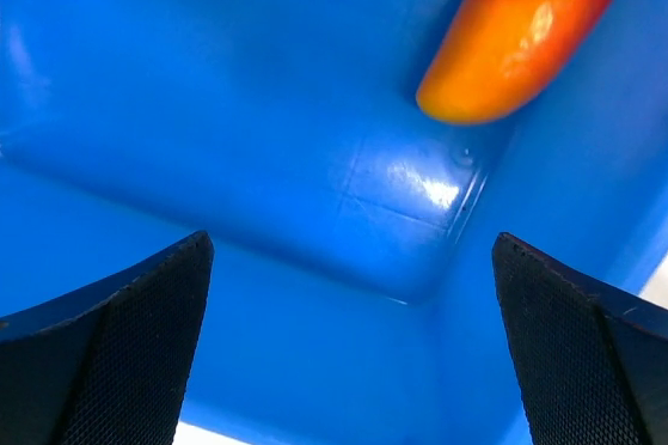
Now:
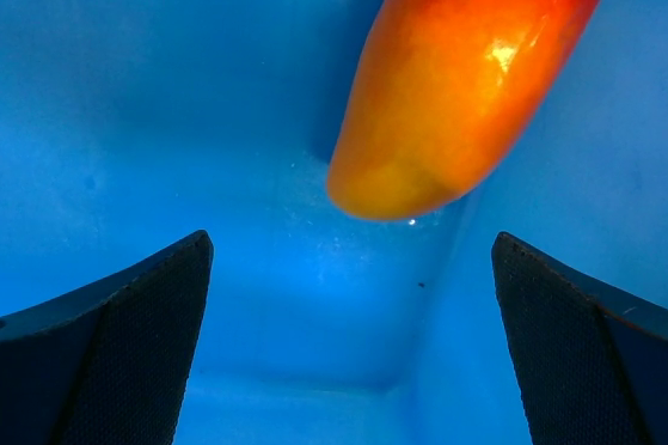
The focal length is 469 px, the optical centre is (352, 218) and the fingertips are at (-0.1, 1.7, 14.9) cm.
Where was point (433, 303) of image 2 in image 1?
[469, 226]
